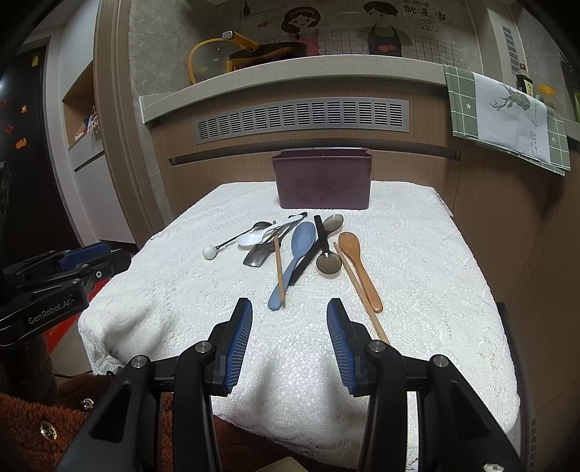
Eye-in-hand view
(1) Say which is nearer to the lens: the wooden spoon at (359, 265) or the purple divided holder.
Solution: The wooden spoon.
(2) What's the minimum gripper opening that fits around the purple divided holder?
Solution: 17.9 cm.
